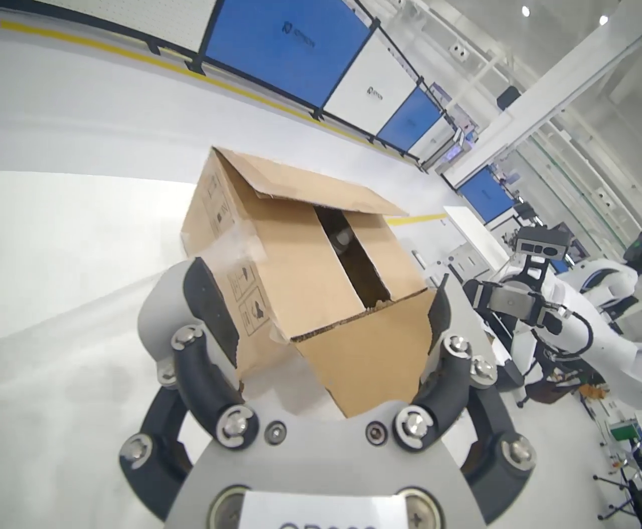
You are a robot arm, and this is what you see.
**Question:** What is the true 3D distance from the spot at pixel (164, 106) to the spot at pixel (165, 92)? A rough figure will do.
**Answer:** 0.2 metres

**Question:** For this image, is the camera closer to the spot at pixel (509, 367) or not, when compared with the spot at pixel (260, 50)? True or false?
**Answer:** true

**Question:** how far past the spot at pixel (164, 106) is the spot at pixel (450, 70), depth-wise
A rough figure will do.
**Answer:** 3.8 metres

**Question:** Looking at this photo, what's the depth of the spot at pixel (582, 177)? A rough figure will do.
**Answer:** 5.5 metres

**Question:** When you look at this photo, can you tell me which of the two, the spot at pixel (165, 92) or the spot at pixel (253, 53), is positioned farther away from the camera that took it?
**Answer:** the spot at pixel (253, 53)

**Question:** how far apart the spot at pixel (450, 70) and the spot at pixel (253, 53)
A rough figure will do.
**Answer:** 5.4 metres

